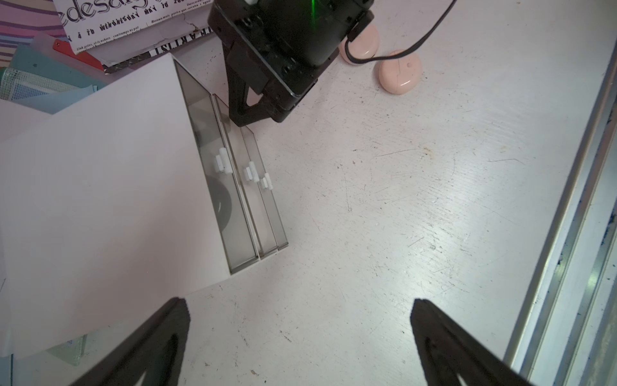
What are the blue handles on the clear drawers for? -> The handles are white, not blue; they look meant for pulling the drawers open.
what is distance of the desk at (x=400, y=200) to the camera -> Approx. 10.2 inches
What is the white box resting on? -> The white box is resting on the pale, scuffed tabletop.
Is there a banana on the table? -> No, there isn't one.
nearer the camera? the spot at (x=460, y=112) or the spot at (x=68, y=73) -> The spot at (x=460, y=112)
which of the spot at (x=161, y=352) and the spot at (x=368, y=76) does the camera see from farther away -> The spot at (x=368, y=76)
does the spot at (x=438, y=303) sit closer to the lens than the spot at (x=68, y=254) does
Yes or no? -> No
